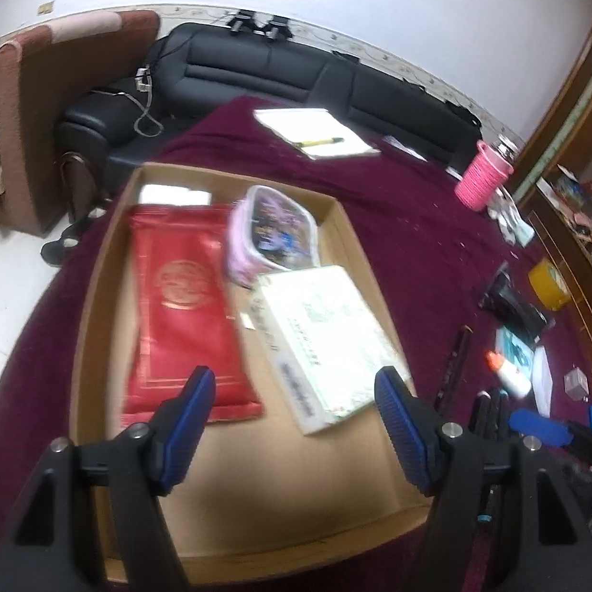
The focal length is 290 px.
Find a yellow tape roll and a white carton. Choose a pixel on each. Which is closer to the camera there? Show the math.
Yellow tape roll: pixel (547, 283), depth ≈ 43.6 cm
White carton: pixel (325, 338), depth ≈ 17.7 cm
Compare the depths: 17.7 < 43.6
Closer to the camera: white carton
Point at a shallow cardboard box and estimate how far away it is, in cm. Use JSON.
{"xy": [105, 277], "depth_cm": 16.7}
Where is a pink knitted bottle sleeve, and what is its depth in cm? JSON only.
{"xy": [483, 177], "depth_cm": 49.3}
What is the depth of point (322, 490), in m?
0.161
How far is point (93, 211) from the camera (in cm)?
104.8
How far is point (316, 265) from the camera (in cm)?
23.9
